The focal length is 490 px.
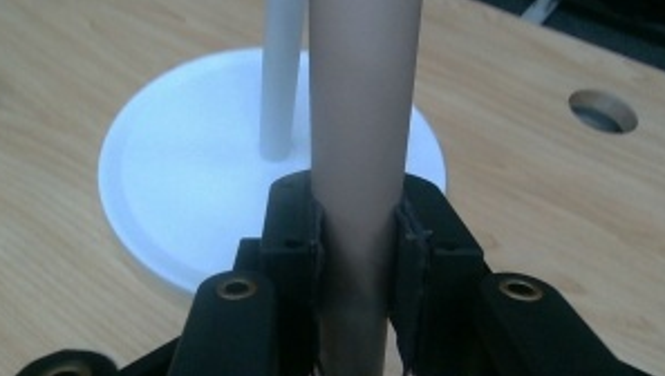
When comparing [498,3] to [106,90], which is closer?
[106,90]

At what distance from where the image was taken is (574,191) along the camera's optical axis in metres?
0.321

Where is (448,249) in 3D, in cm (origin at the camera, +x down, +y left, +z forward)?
(1.0, -1.8, 7.7)

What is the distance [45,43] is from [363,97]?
14.92 inches

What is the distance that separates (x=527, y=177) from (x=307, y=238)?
0.916ft

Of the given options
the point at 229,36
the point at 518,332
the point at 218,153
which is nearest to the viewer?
the point at 518,332

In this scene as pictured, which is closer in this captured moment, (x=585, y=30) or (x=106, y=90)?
(x=106, y=90)

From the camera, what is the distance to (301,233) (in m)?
0.078

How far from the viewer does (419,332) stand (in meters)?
0.080

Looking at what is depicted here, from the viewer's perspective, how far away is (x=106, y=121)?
317 millimetres

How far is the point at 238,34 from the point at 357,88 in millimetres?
348

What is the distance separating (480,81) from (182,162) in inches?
9.23

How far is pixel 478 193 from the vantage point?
31.0 centimetres

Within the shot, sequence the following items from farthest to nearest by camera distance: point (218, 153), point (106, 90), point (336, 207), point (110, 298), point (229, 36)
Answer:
point (229, 36) > point (106, 90) > point (218, 153) > point (110, 298) > point (336, 207)

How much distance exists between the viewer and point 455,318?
78 millimetres

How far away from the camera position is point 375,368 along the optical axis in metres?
0.101

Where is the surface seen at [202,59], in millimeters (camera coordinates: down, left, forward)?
(-93, 94, 348)

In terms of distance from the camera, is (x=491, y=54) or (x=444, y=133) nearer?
(x=444, y=133)

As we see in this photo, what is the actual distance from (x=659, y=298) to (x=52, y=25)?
459 mm

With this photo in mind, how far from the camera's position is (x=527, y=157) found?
336 mm

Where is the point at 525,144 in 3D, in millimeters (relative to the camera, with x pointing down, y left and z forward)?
(-30, -132, 343)

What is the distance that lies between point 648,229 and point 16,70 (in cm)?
43.7

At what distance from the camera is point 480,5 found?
0.455m
